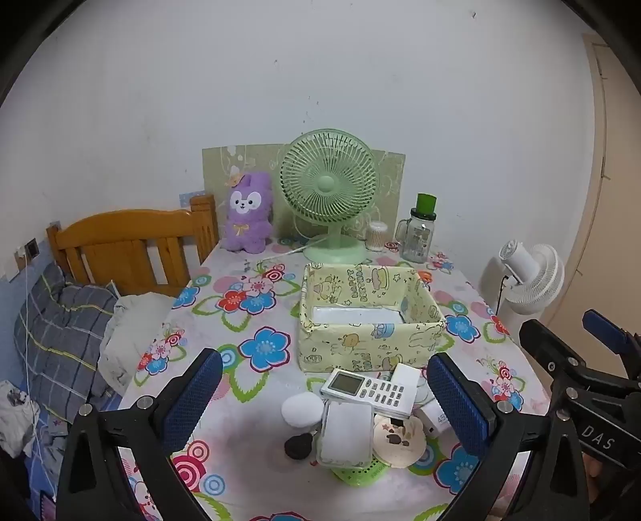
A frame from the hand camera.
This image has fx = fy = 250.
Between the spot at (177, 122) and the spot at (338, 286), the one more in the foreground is the spot at (338, 286).
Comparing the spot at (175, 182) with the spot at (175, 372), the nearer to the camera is the spot at (175, 372).
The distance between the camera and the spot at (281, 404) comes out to 29 cm.
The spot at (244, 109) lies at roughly 53 cm from the camera.
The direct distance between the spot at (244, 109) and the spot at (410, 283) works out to 61 cm.
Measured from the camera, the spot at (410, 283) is 42 cm away.
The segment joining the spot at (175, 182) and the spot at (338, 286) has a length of 61 cm.
